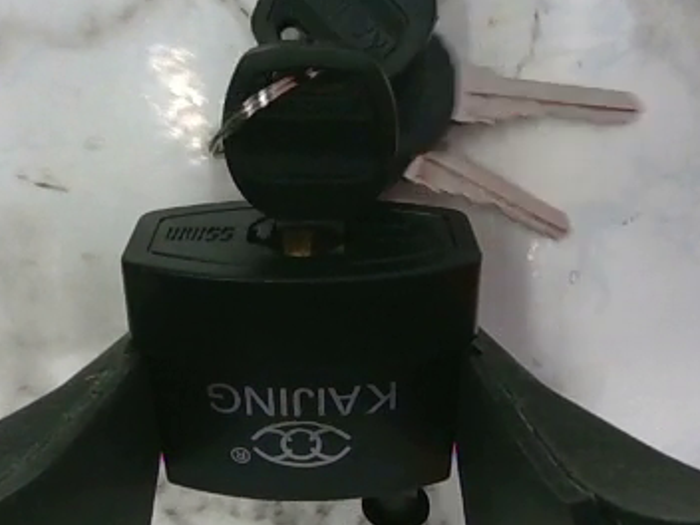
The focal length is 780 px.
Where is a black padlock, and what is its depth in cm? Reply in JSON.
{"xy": [303, 352], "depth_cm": 12.4}
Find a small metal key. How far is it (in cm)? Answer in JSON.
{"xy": [444, 90], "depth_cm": 13.5}
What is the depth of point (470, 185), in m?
0.151
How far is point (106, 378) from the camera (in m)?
0.116
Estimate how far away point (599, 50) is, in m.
0.142
